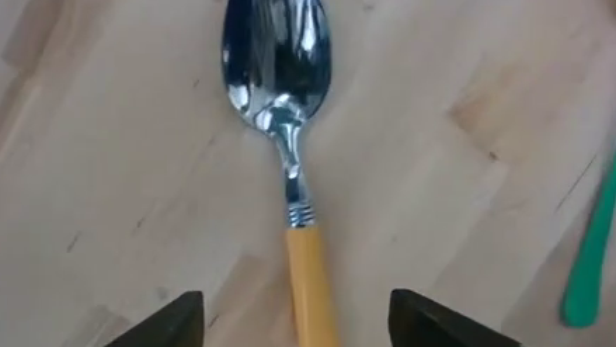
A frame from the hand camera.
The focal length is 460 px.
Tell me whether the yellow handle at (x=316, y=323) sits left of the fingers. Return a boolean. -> False
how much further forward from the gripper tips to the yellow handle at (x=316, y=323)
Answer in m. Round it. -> 0.07
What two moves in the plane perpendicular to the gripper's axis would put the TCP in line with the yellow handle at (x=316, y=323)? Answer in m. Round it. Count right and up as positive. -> [0.01, -0.05]
